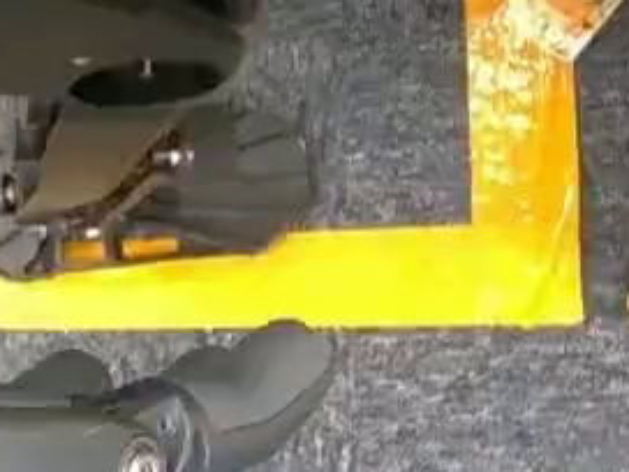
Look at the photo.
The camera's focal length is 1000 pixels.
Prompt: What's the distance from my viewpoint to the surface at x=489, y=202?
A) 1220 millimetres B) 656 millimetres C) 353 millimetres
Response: B)

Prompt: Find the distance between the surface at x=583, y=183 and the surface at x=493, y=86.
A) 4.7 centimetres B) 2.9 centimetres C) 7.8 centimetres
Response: C)

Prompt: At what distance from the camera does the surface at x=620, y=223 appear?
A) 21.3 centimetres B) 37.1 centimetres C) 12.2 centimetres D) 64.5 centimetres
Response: D)

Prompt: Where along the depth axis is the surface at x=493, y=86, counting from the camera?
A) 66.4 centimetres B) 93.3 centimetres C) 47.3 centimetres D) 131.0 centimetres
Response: A)

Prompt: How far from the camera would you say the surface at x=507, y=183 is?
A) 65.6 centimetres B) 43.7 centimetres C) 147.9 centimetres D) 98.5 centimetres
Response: A)

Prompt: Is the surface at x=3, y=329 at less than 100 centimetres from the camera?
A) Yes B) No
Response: A)

